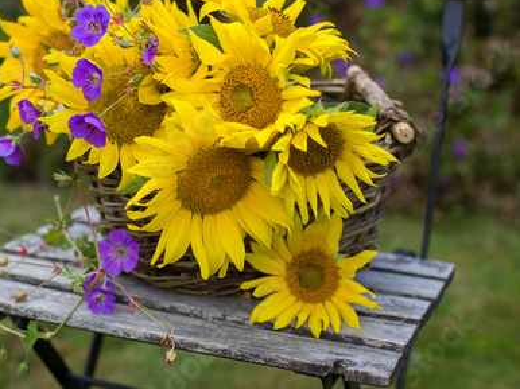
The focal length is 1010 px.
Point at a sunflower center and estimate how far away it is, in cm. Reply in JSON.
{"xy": [125, 109], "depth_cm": 89.4}
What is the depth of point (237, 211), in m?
0.874
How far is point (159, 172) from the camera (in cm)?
84.7
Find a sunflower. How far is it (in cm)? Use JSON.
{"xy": [204, 194], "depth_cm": 86.0}
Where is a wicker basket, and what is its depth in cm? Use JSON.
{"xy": [352, 225], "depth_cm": 95.0}
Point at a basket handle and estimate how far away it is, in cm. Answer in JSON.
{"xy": [385, 113], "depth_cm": 95.2}
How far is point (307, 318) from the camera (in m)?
0.921
